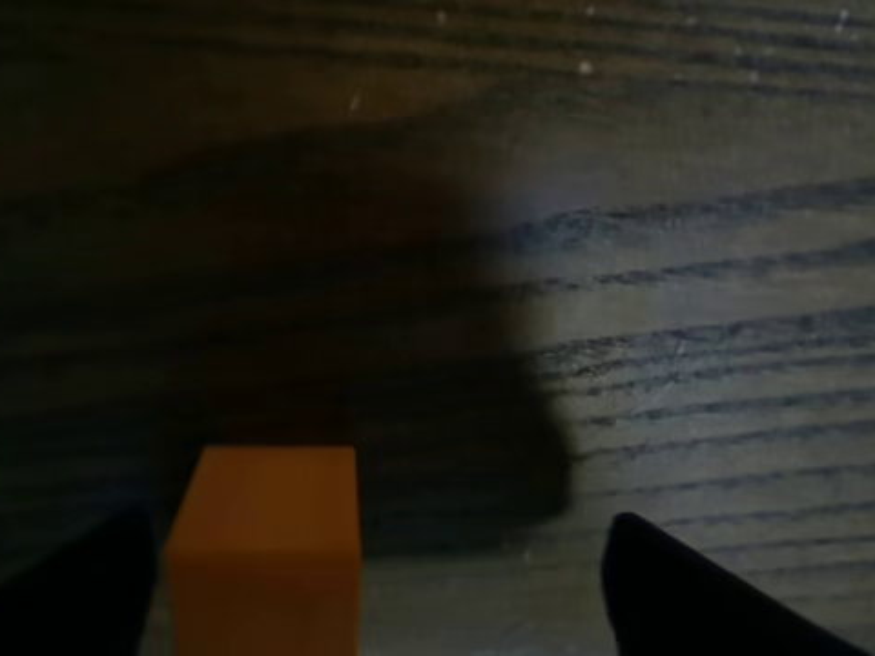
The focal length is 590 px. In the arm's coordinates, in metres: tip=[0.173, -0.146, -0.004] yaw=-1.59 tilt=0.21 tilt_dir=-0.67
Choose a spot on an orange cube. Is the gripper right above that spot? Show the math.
Orange cube: pixel (265, 547)
Going straight down, the gripper lands at: (368, 518)
Gap right in the picture ≈ -0.014 m
Gap up in the picture ≈ 0.015 m (measured parallel to the ground, though from here the point appears below the landing spot)
Picture right, in the arm's axes = (cos(yaw), sin(yaw)) = (cos(-1.59), sin(-1.59)) = (-0.019, -1.000)
Picture up, in the arm's axes = (-sin(yaw), cos(yaw)) = (1.000, -0.019)
Move = gap right × picture right + gap up × picture up = -0.014 × (-0.019, -1.000) + 0.015 × (1.000, -0.019) = (0.015, 0.014) m
New position = tip + move = (0.173, -0.146) + (0.015, 0.014) = (0.188, -0.132) m
Distance to move = √(0.015² + 0.014²) = 0.021 m
Lined up (within 0.02 m)? 0.021 ≥ 0.02, so no
